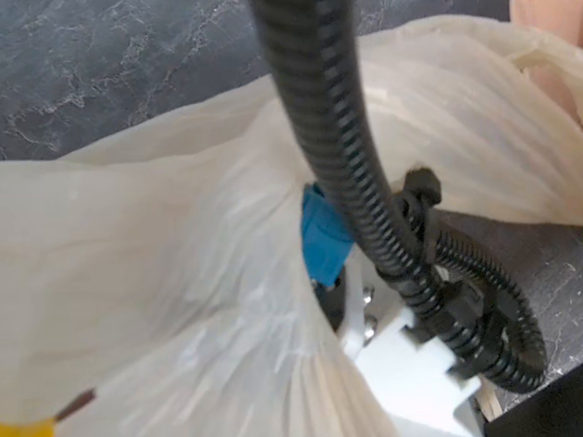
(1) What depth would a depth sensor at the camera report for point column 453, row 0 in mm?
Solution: around 335 millimeters
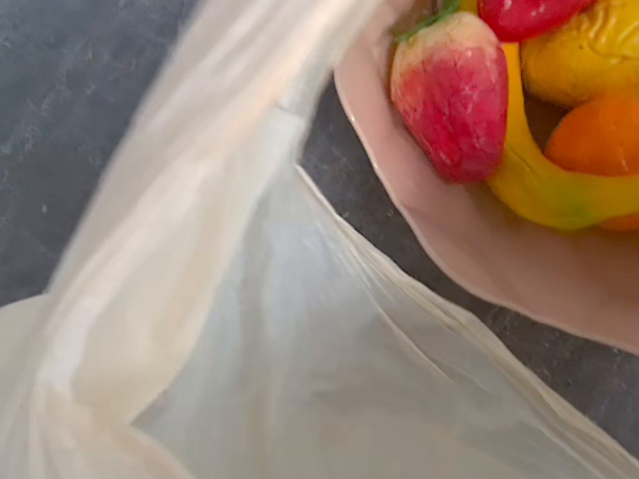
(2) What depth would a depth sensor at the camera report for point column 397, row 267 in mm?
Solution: around 324 millimeters
